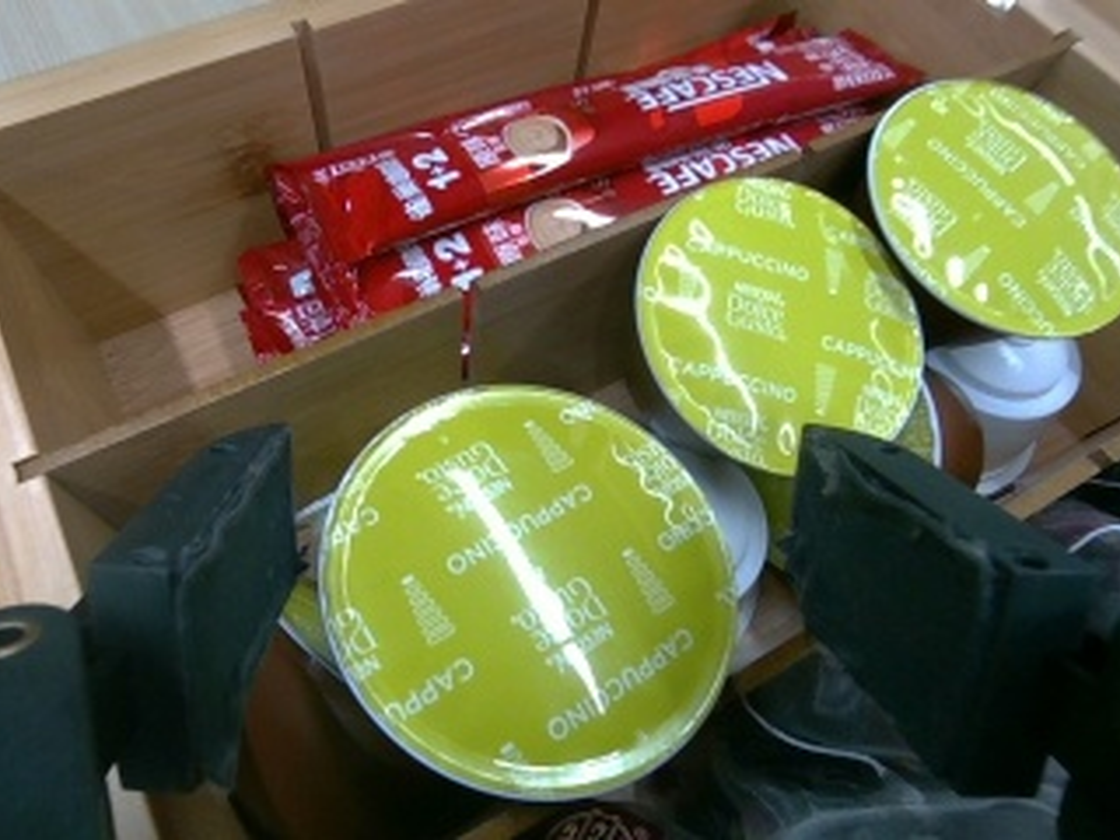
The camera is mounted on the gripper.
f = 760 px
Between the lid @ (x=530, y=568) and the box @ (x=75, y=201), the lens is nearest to the lid.
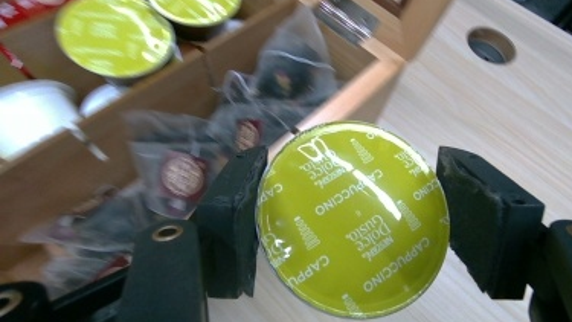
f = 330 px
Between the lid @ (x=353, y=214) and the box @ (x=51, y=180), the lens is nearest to the lid.
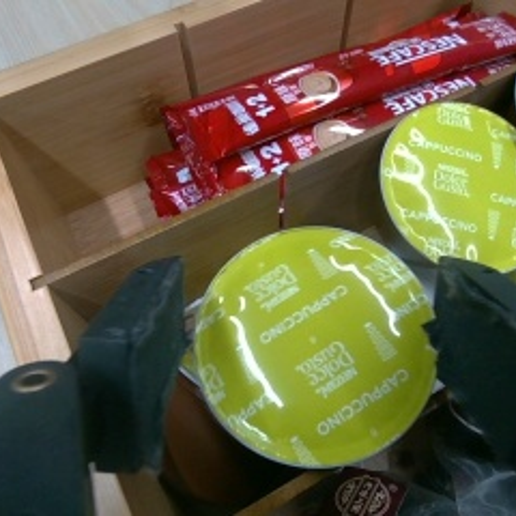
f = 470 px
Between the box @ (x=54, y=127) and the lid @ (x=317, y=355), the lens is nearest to the lid.
